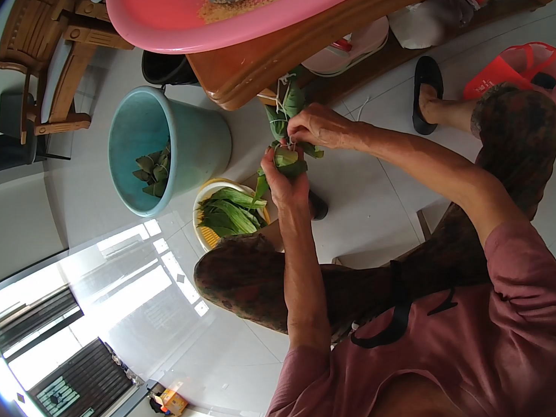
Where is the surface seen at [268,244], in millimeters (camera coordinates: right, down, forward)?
(-20, 73, 470)

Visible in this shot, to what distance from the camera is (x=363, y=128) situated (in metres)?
0.30

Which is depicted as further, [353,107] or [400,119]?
[353,107]

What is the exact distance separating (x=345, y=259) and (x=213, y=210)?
0.48 metres

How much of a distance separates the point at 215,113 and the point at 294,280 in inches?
22.67

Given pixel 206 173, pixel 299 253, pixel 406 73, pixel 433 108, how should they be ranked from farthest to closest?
pixel 206 173, pixel 406 73, pixel 433 108, pixel 299 253

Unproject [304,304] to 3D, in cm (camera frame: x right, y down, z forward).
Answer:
(4.0, 15.3, 34.6)

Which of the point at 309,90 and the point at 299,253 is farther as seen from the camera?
the point at 309,90

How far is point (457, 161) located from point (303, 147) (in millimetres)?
270

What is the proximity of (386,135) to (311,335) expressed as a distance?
1.000 feet

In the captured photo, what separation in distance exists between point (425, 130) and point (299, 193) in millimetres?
410

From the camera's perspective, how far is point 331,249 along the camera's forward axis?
72.7cm

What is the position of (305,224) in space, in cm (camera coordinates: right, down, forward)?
(4.5, 2.6, 37.7)

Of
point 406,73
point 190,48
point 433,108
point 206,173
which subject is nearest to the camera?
point 190,48

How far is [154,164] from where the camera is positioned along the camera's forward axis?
62.3 cm

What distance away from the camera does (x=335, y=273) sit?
418mm

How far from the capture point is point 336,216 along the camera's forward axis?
696 millimetres

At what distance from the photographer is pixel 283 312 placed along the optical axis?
38.5cm

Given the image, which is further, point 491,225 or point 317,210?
point 317,210

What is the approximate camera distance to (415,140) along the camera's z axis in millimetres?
248

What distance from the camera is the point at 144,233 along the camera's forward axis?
14.479 feet

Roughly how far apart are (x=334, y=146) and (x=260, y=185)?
0.14 meters

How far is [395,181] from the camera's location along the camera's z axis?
1.990 ft
